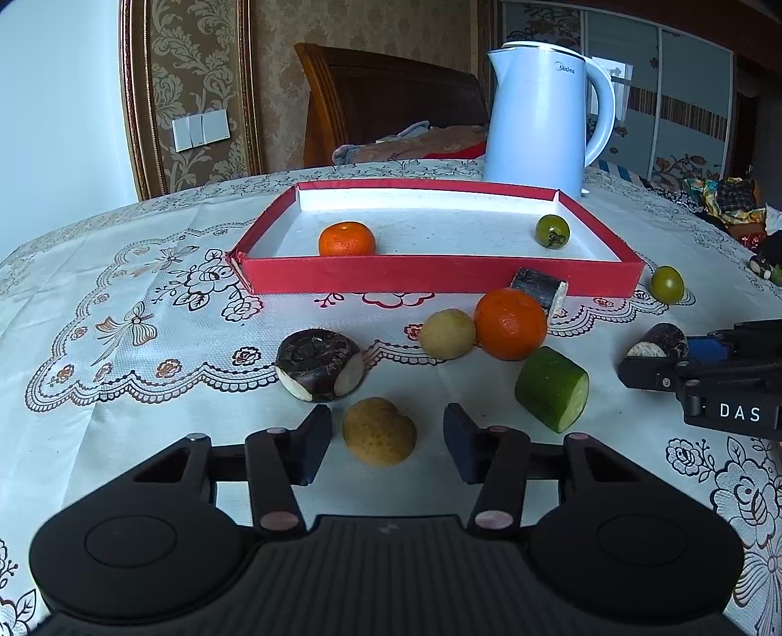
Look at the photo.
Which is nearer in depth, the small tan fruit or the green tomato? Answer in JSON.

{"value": "small tan fruit"}

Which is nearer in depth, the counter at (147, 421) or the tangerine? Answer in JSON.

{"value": "counter"}

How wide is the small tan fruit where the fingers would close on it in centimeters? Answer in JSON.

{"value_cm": 3.2}

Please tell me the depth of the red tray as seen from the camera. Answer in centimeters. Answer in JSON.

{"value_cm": 25.1}

